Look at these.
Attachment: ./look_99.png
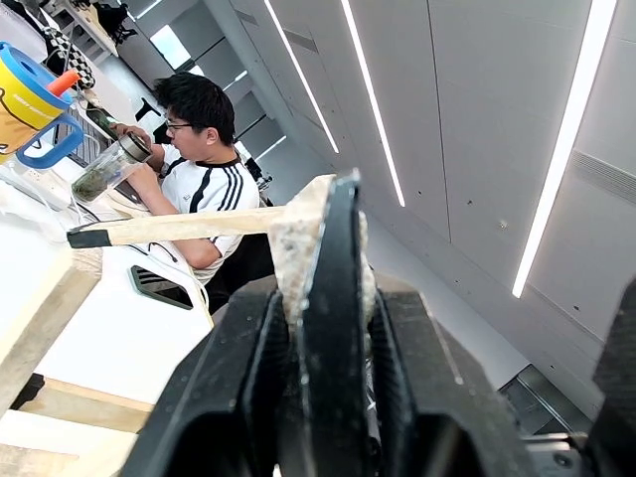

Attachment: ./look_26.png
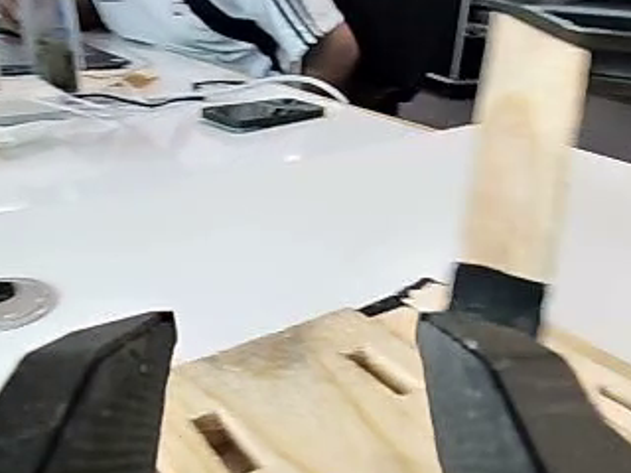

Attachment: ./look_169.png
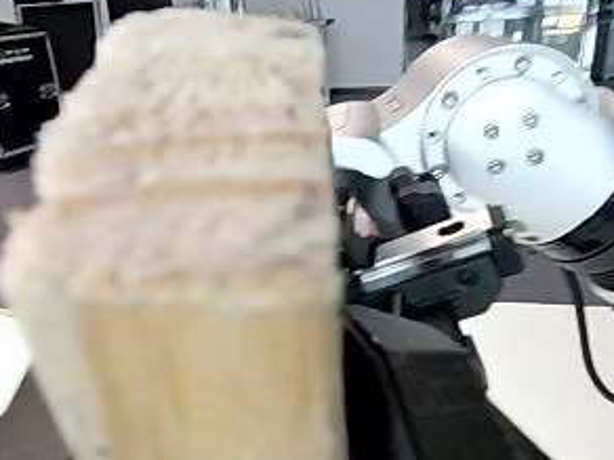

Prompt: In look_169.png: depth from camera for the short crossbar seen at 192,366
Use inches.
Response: Estimated at 2.1 in.

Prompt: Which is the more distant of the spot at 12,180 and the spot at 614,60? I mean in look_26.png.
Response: The spot at 12,180, by depth.

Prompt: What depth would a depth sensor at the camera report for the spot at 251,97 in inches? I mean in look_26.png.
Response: 34.3 in.

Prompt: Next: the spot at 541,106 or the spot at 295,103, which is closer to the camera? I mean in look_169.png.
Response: the spot at 295,103

